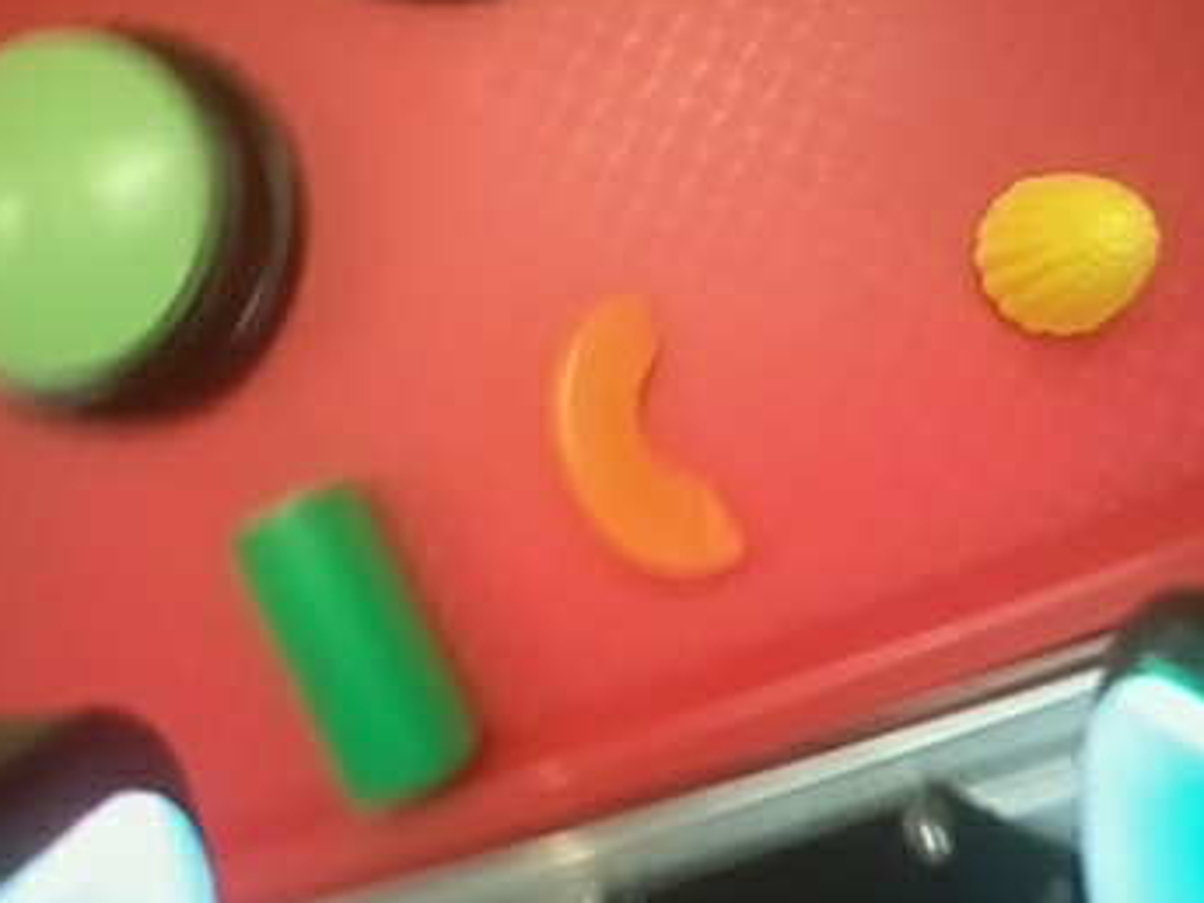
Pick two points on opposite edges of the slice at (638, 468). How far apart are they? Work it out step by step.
Actual size ≈ 5.6 cm
Opposite edges: (579, 323), (683, 579)
Size in the image = √((683 - 579)² + (579 - 323)²) = 276 px
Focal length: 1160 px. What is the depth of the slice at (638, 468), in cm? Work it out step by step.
Depth = focal length × actual size / size in the image = 1160 × 5.6 / 276 = 23.5 cm
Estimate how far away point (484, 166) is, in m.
0.251
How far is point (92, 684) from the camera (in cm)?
24.9
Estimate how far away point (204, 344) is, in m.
0.237
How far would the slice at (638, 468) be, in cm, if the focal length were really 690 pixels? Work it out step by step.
Depth = focal length × actual size / size in the image = 690 × 5.6 / 276 = 14.0 cm
